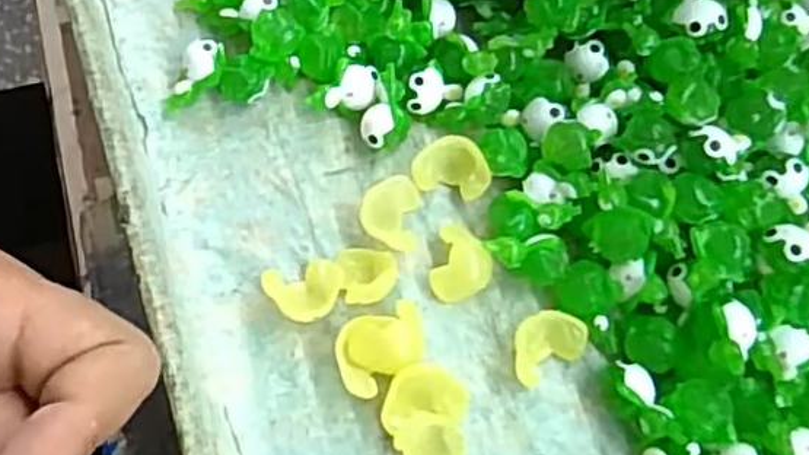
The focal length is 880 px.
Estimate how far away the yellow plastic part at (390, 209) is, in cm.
27.0
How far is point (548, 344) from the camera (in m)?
0.251
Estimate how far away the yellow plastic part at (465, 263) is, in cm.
26.5
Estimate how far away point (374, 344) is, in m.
0.246
